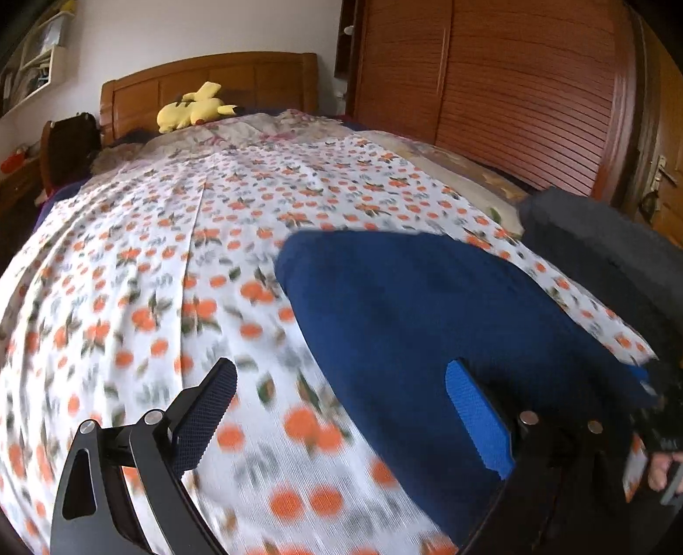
Tell me whether the surface at column 295, row 424 is closer to the camera than the surface at column 177, row 283.
Answer: yep
how far away is the surface at column 253, row 197 from the camera in this shot
I need it in mm.
Answer: 490 mm
Which one is farther, camera-wise: the surface at column 490, row 398 or the surface at column 371, row 492?
Answer: the surface at column 371, row 492
What depth does the camera see the surface at column 230, row 80 at? I need it in mm.
Answer: 1245 mm
